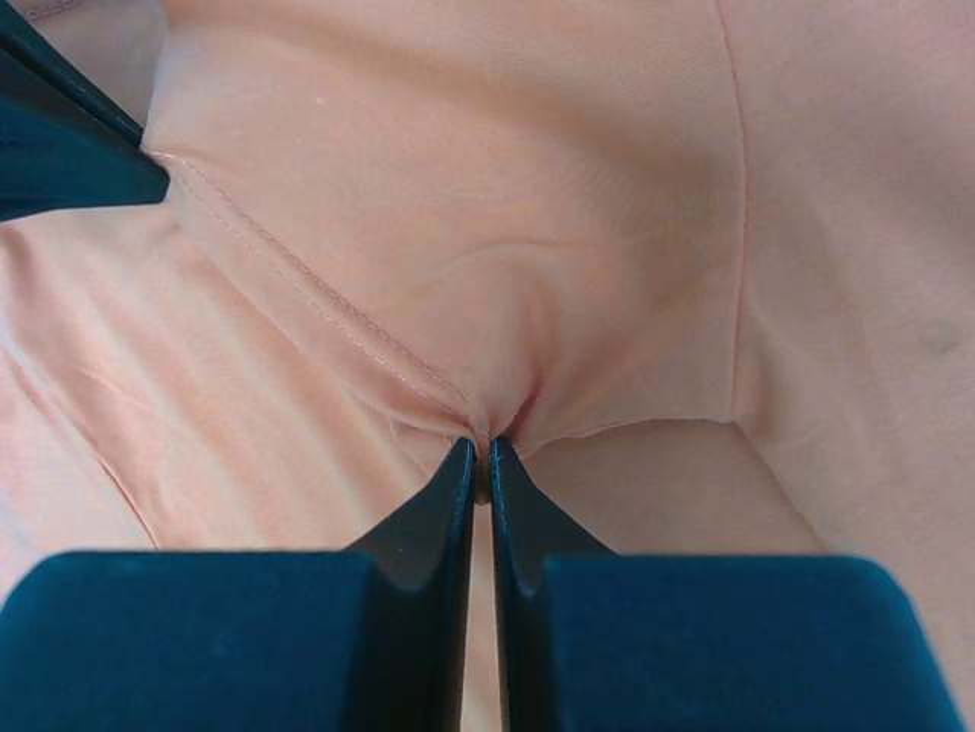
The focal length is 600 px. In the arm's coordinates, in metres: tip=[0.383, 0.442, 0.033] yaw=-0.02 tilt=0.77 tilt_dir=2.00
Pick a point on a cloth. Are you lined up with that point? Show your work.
Cloth: at (651, 243)
Going straight down, the gripper lands at: (498, 437)
Gap right in the image ≈ 0.037 m
Gap up in the image ≈ 0.051 m
Image right, in the arm's axes = (cos(yaw), sin(yaw)) = (cos(-0.02), sin(-0.02)) = (1.000, -0.020)
Image up, in the arm's axes = (-sin(yaw), cos(yaw)) = (0.020, 1.000)
Move = gap right × image right + gap up × image up = 0.037 × (1.000, -0.020) + 0.051 × (0.020, 1.000) = (0.038, 0.050) m
Goal = tip + move = (0.383, 0.442) + (0.038, 0.050) = (0.421, 0.492) m
Length of the move = √(0.038² + 0.050²) = 0.063 m
Lined up (within 0.02 m)? 0.063 ≥ 0.02, so no
